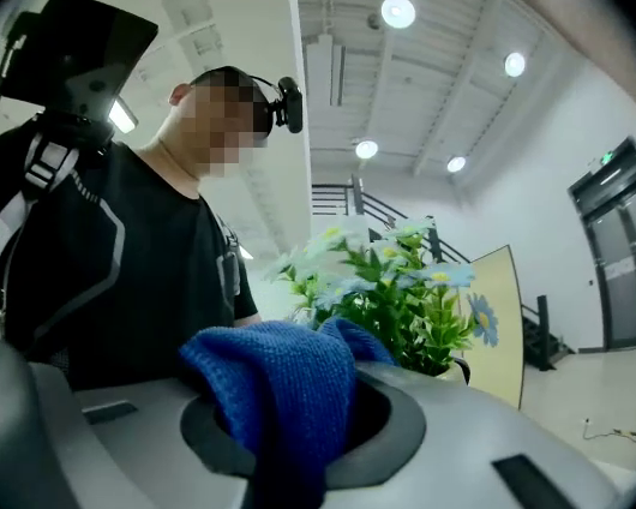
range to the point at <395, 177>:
548.8 centimetres
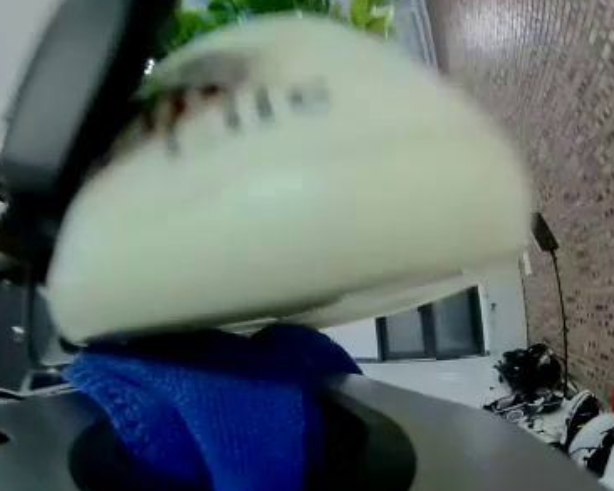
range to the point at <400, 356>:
482.4 centimetres
